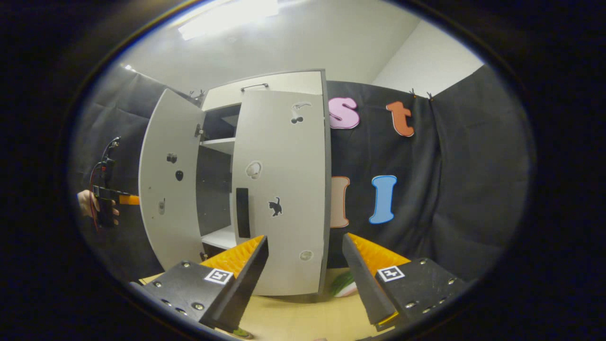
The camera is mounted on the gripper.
The spot at (329, 76) sits 191.1 cm from the camera.
The distance between the lens and the spot at (229, 131) is 71.6 cm.
Measured point to point, the spot at (229, 131) and the spot at (245, 87) are 32.3 cm apart.
The distance of the spot at (329, 76) from the spot at (361, 69) is about 54.6 cm.
The range from the camera to the spot at (368, 166) is 76.5 cm.
